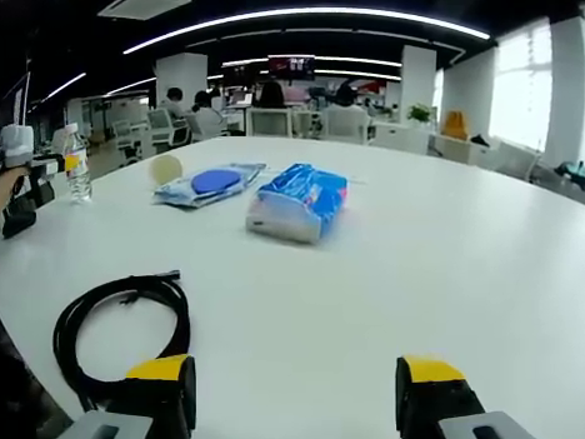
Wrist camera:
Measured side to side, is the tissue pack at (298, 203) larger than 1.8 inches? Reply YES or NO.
YES

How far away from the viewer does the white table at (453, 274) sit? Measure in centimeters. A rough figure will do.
Seen from the camera, the white table at (453, 274) lies at a depth of 26 centimeters.

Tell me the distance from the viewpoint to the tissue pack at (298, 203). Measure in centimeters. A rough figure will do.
From the viewpoint of this photo, the tissue pack at (298, 203) is 30 centimeters away.

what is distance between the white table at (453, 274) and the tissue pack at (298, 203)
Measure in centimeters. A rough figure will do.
In the real scene, the white table at (453, 274) and the tissue pack at (298, 203) are separated by 20 centimeters, point to point.

